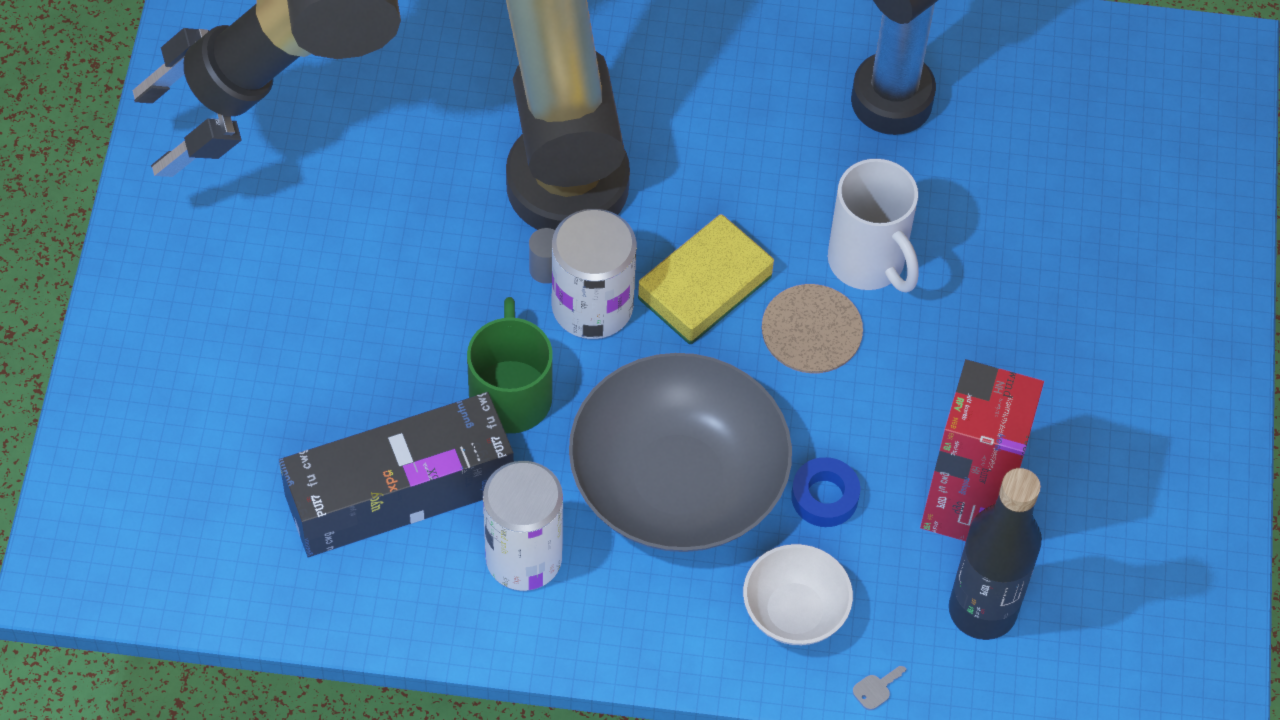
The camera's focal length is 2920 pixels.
If I'm looking through this camera, how far away is point (x=713, y=673) in metres?
Answer:
2.48
If I'm looking through this camera, how far away is the box at (x=979, y=445) in metres?
Answer:
2.40
If I'm looking through this camera, how far away is the coaster at (x=812, y=328) in metres?
Answer:
2.64
If I'm looking through this camera, how far away is the mug at (x=512, y=369) in metres?
Answer:
2.61
If I'm looking through this camera, how far away is point (x=573, y=468) in metres?
Answer:
2.51
If I'm looking through this camera, how far away is point (x=607, y=661) in metres?
Answer:
2.48
depth from camera for point (x=155, y=539)
I need it in metres.
Answer:
2.52
How far off is point (x=882, y=482) from whoever took this picture in metres?
Answer:
2.57
